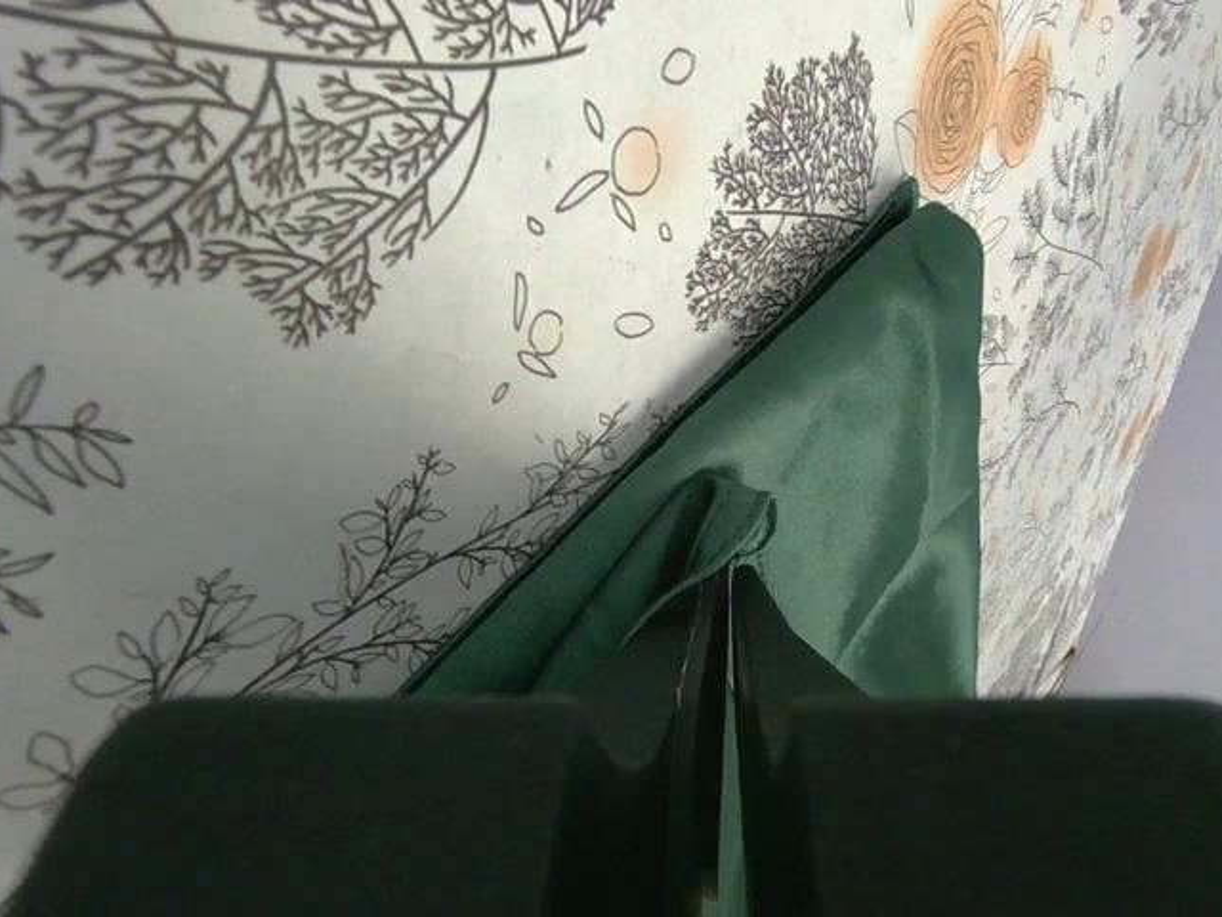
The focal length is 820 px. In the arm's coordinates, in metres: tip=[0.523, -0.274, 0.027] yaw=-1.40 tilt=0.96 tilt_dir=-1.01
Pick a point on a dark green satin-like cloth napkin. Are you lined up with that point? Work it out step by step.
Dark green satin-like cloth napkin: pixel (806, 476)
Spot straight below the gripper: (687, 553)
Error right in the picture ≈ 0.028 m
Error up in the picture ≈ 0.005 m
Picture right, in the arm's axes = (cos(yaw), sin(yaw)) = (cos(-1.40), sin(-1.40)) = (0.170, -0.985)
Picture up, in the arm's axes = (-sin(yaw), cos(yaw)) = (0.985, 0.170)
Move = error right · picture right + error up · picture up = 0.028 · (0.170, -0.985) + 0.005 · (0.985, 0.170) = (0.010, -0.027) m
Goal = tip + move = (0.523, -0.274) + (0.010, -0.027) = (0.533, -0.301) m
Length of the move = √(0.010² + (-0.027)²) = 0.029 m
Lined up (within 0.02 m)? 0.029 ≥ 0.02, so no
